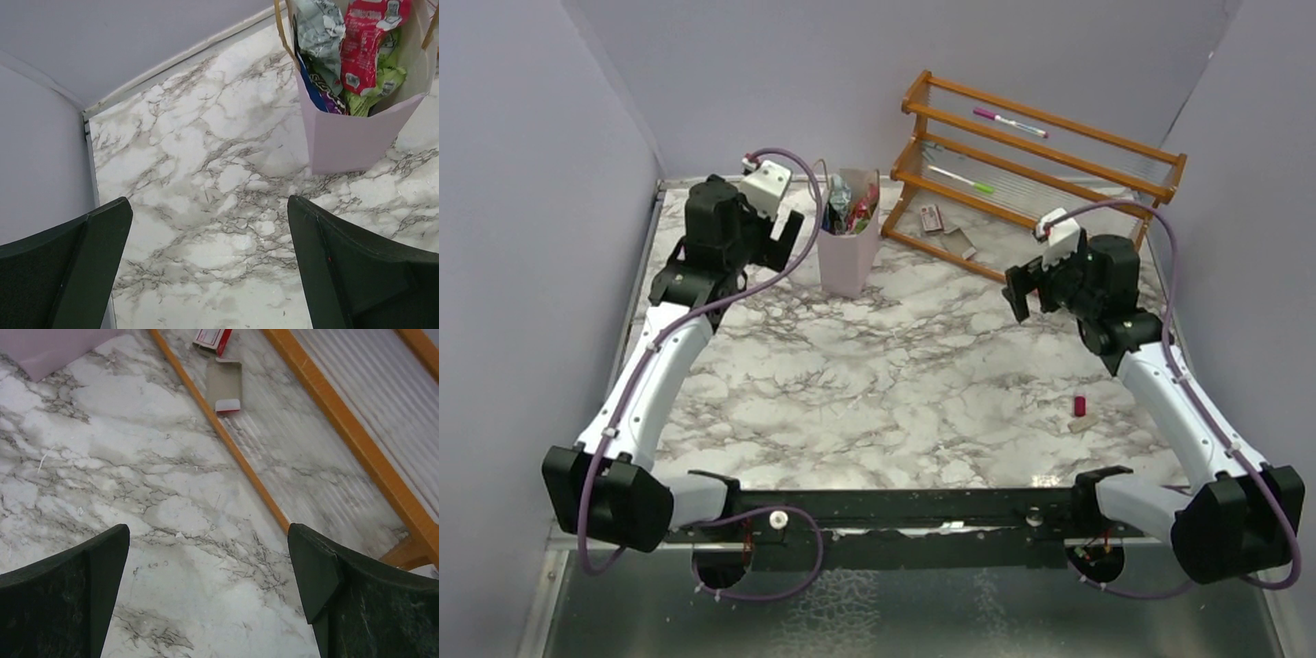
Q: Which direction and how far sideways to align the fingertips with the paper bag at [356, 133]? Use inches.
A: 5.0 right
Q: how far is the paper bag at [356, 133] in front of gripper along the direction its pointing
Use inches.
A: 3.6
